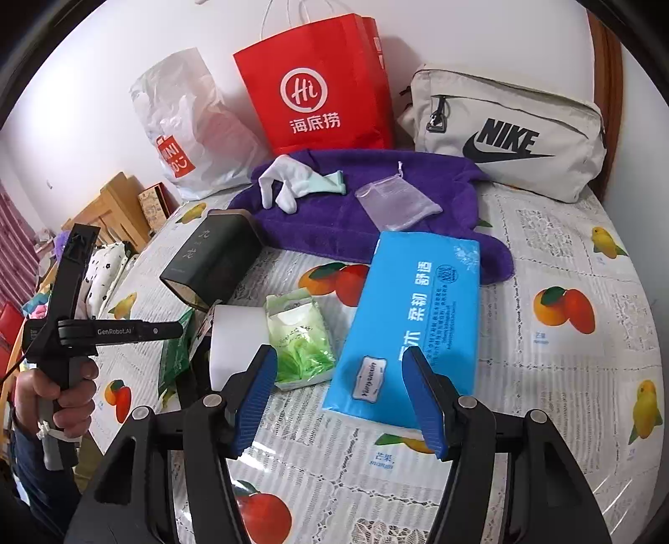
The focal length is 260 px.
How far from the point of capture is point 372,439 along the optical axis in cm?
16.8

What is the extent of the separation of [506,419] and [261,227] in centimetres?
31.5

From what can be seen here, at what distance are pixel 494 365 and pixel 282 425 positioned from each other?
0.597 feet

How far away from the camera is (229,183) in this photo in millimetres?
459

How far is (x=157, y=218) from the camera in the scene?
77.4 cm

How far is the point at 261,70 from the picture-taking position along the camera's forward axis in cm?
31.1

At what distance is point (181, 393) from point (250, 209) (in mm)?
292

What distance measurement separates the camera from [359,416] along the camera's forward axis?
0.132 m

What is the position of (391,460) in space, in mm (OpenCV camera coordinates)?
(38, 128, 154)

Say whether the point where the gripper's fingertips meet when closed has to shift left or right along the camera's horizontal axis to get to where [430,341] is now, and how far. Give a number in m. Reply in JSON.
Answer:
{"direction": "right", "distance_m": 0.054}

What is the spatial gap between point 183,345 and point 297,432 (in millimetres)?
147

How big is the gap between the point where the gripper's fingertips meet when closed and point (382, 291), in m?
0.068

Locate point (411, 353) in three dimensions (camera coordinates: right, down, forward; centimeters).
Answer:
(3.2, 3.1, 10.9)

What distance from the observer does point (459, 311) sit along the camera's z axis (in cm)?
15.5

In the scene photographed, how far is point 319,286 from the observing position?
0.274 meters

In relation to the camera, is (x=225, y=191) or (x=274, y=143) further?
(x=225, y=191)

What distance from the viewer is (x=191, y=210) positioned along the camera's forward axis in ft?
1.583

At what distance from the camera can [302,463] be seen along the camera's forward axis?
0.164 meters

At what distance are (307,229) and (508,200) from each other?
0.281 metres

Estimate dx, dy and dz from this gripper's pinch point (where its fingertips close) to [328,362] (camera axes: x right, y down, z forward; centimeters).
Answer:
(-1.0, 2.4, 6.6)

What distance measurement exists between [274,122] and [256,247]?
0.268 metres

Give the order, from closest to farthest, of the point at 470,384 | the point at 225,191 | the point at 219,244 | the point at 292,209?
the point at 470,384 → the point at 219,244 → the point at 292,209 → the point at 225,191

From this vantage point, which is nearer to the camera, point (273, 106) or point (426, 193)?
point (426, 193)

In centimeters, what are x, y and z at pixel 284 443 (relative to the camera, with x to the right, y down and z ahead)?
(-4.5, 12.8, 17.6)

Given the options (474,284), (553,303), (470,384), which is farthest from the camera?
(553,303)

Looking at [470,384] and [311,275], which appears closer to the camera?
[470,384]

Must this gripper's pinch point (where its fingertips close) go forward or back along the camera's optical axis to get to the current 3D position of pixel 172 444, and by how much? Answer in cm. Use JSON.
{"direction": "back", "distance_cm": 6.9}
